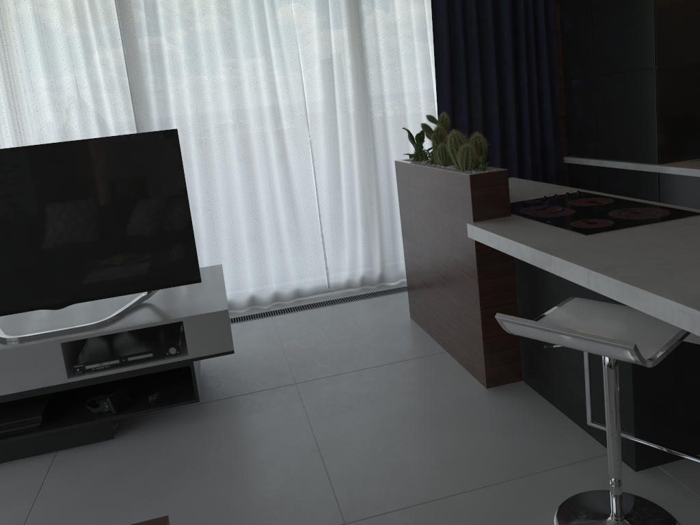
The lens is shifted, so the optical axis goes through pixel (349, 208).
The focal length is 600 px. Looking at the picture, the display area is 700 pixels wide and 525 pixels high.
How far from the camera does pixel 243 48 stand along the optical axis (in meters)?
3.98

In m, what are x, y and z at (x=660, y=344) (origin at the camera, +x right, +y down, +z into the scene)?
(0.77, 0.34, 1.50)

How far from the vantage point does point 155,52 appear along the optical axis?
376 cm

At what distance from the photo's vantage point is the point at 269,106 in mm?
4045

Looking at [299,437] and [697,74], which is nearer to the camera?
[299,437]

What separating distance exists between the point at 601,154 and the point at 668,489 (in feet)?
8.55

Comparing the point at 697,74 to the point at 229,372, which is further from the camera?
the point at 697,74

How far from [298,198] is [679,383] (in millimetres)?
2698

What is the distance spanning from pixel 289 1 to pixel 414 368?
2473 mm

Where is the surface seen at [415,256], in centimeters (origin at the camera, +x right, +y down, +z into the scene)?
(37, 27, 341)

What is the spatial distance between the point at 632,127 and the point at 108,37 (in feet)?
10.9

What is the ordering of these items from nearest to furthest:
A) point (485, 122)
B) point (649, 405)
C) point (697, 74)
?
point (649, 405)
point (697, 74)
point (485, 122)

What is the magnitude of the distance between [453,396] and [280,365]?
0.98 m

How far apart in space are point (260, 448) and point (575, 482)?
1185 millimetres

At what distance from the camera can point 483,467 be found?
2130mm

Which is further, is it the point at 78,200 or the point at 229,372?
the point at 229,372

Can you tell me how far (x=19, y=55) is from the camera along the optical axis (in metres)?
3.69

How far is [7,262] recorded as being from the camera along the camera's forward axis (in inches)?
101

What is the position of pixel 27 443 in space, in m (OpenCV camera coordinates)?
(-1.35, 0.98, 2.53)

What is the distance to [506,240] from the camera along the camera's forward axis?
7.31ft

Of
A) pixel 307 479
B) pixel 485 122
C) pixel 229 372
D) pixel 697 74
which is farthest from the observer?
pixel 485 122

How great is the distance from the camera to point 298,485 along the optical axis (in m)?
2.15

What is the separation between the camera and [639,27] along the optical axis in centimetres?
356
